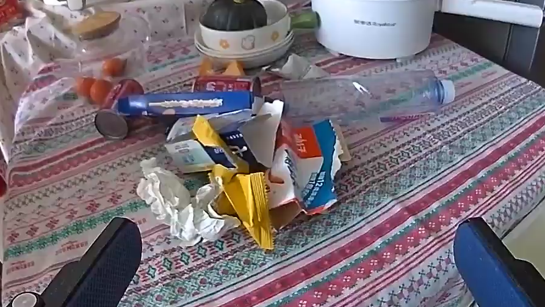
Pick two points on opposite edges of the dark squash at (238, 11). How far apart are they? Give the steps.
True span ≈ 9.7 cm
Edge pixels: (204, 13), (265, 10)
Apparent span = sqrt((265 - 204)^2 + (13 - 10)^2) = 61 px
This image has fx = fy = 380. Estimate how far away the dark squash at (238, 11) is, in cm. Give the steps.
Depth = focal length * true span / apparent span = 380 * 9.7 / 61 = 60.4 cm
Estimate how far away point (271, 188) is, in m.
0.313
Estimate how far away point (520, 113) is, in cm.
46.9
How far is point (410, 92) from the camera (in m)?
0.468
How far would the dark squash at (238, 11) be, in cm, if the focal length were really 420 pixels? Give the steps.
Depth = focal length * true span / apparent span = 420 * 9.7 / 61 = 66.8 cm
